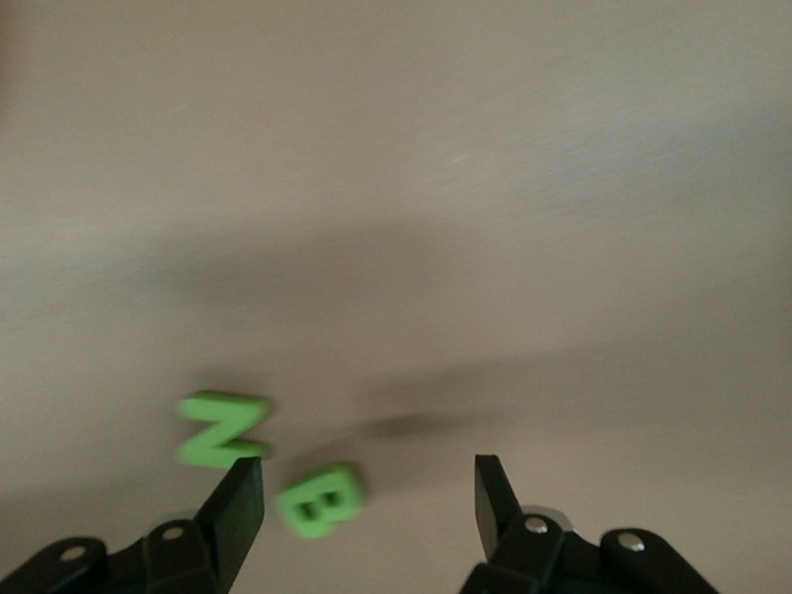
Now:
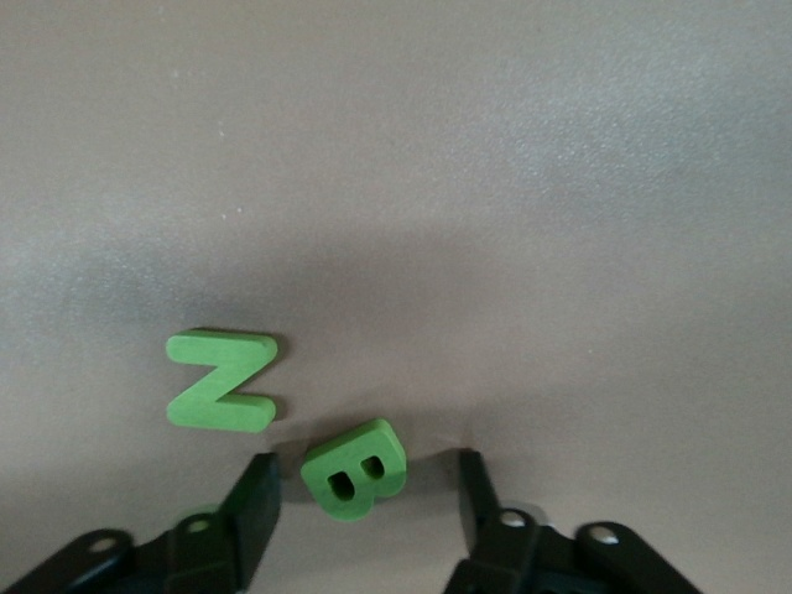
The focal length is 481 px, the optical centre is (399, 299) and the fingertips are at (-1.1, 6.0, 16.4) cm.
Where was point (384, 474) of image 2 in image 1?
[343, 504]
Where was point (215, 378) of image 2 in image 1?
[216, 429]
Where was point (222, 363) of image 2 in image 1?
[222, 419]
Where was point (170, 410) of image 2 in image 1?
[178, 451]
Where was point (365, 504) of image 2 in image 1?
[329, 525]
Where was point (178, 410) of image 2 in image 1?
[185, 452]
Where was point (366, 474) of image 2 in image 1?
[329, 504]
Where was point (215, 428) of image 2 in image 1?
[214, 466]
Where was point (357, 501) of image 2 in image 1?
[322, 523]
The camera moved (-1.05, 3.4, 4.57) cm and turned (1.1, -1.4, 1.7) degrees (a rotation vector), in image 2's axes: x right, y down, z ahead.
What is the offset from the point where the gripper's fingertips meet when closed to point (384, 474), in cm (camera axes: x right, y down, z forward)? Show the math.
Match in image 1: (343, 504)
Lens distortion: small
Without the rotation = (343, 504) rotated by (-1.1, 1.4, -1.7) degrees = (361, 516)
Parallax in y = 516 - 474 = 42 px
Pixels from centre = 516 - 299 = 217 px
Depth = (focal length · move down - pixels from centre · move ahead) / parallax = (481 · 3.4 - 217 · 4.57) / 42 = (1635.4 - 991.69) / 42 = 643.71 / 42 = 15.3 cm
Right of the camera = (x - centre x) · depth / focal length = (384 - 399) · 15.3 / 481 = -0.5 cm
Down from the camera = (y - centre y) · depth / focal length = (474 - 299) · 15.3 / 481 = 5.6 cm
From the fingertips = (right, down, depth) - fingertips = (-0.5, 5.6, 15.3) - (-1.1, 6.0, 16.4) = (0.6, -0.4, -1.1) cm
Between the fingers? yes
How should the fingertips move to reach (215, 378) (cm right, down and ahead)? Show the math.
Match in image 1: (216, 429)
Lens distortion: small
Without the rotation = (216, 429) rotated by (-1.1, 1.4, -1.7) degrees = (232, 443)
Parallax in y = 443 - 378 = 65 px
Pixels from centre = 443 - 299 = 144 px
Depth = (focal length · move down - pixels from centre · move ahead) / parallax = (481 · 3.4 - 144 · 4.57) / 65 = (1635.4 - 658.08) / 65 = 977.32 / 65 = 15.0 cm
Right of the camera = (x - centre x) · depth / focal length = (215 - 399) · 15.0 / 481 = -5.7 cm
Down from the camera = (y - centre y) · depth / focal length = (378 - 299) · 15.0 / 481 = 2.5 cm
From the fingertips = (right, down, depth) - fingertips = (-5.7, 2.5, 15.0) - (-1.1, 6.0, 16.4) = (-4.6, -3.5, -1.4) cm
Between the fingers? no
